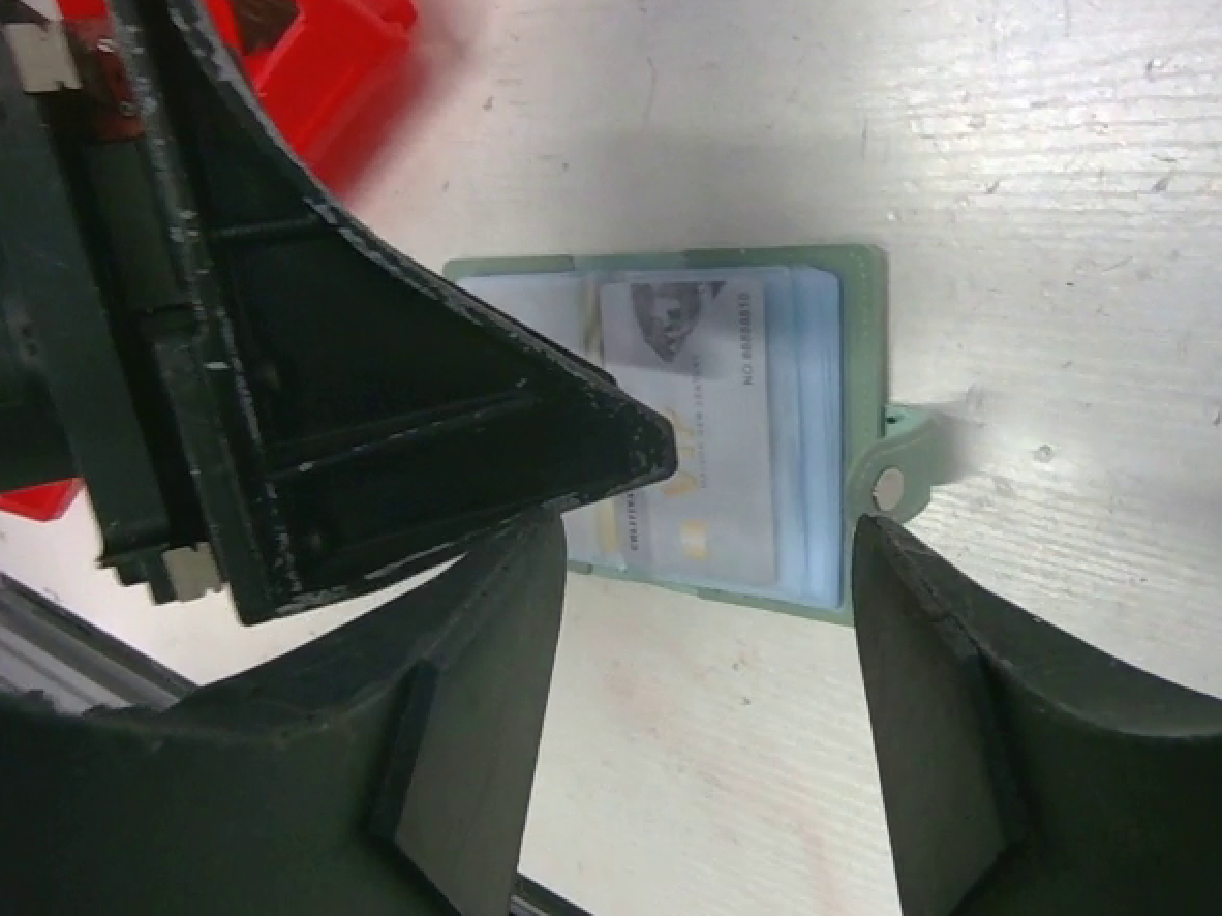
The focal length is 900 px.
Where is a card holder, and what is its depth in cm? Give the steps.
Pixel: (739, 336)
Opposite edges: (692, 252), (706, 595)
Apparent size = √((706 - 692)² + (595 - 252)²) = 343 px
True size ≈ 10.3 cm
Depth = focal length · true size / apparent size = 900 · 10.3 / 343 = 27.0 cm
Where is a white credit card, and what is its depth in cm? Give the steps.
Pixel: (683, 327)
Opposite edges: (685, 283), (690, 578)
Apparent size = √((690 - 685)² + (578 - 283)²) = 295 px
True size ≈ 9.0 cm
Depth = focal length · true size / apparent size = 900 · 9.0 / 295 = 27.5 cm
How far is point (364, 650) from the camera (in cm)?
8.6
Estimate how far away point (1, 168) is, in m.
0.129
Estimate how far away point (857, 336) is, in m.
0.235
